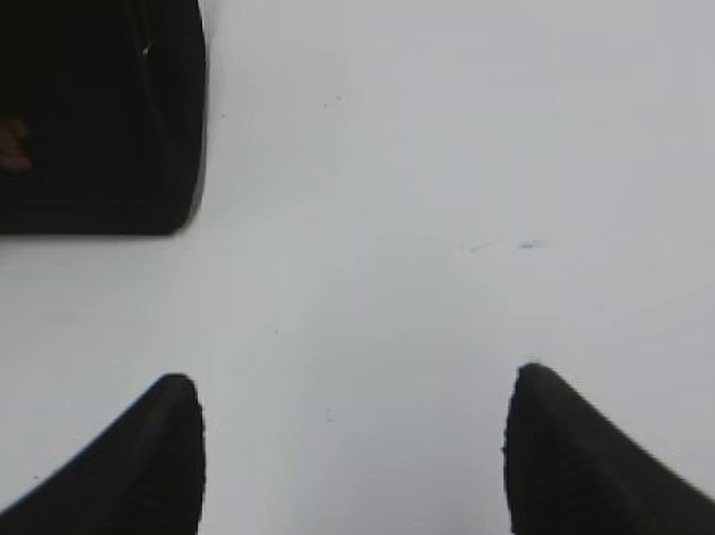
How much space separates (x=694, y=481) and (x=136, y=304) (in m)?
0.283

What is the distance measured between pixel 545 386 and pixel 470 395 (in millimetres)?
260

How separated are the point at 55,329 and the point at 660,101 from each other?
0.383 m

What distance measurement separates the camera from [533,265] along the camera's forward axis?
1.331 feet

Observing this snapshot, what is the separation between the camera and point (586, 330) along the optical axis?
1.263ft

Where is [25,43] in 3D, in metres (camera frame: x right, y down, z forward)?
(-0.137, -0.092, 0.313)

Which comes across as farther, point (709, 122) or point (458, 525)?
point (709, 122)

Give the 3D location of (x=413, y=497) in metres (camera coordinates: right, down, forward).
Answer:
(0.025, 0.104, 0.335)

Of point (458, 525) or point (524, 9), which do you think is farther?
point (524, 9)

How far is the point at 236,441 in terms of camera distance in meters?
0.346

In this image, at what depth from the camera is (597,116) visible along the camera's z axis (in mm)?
468

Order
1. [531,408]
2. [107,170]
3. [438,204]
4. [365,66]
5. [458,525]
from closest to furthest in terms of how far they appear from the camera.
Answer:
[531,408] < [458,525] < [107,170] < [438,204] < [365,66]

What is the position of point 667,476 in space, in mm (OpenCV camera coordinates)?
(36, 24, 87)

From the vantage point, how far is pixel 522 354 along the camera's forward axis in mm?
376

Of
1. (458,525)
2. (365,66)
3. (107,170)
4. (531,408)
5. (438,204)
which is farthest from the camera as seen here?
(365,66)

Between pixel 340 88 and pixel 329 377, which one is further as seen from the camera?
pixel 340 88

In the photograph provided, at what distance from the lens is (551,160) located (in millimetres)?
446

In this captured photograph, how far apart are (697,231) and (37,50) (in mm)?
349

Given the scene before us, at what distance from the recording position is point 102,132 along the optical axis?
350mm

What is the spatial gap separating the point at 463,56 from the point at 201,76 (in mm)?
171

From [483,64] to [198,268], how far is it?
232mm

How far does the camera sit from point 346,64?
0.483 m

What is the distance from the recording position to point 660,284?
1.318 feet
